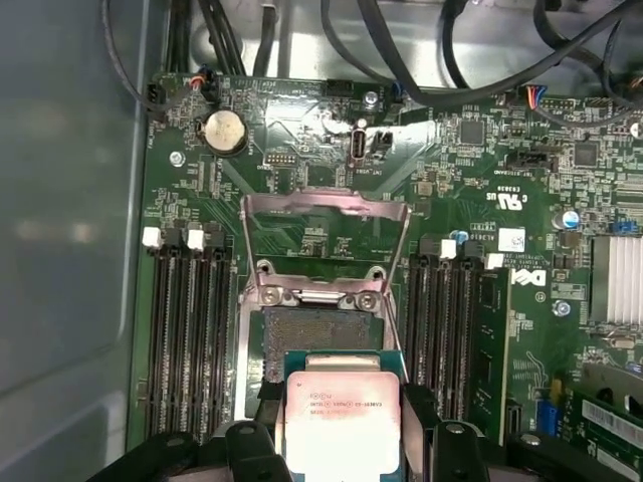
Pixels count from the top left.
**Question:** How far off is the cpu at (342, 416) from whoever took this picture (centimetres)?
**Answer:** 15.1 centimetres

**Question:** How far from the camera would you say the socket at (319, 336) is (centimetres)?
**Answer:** 19.4 centimetres

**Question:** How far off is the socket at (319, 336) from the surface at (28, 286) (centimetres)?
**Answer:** 11.9 centimetres

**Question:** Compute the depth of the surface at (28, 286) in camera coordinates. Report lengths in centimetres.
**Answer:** 12.8 centimetres

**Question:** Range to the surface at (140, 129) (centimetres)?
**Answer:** 19.5 centimetres

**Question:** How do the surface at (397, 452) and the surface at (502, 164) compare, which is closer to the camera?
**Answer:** The surface at (397, 452)

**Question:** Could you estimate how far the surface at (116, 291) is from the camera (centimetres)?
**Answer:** 18.5 centimetres

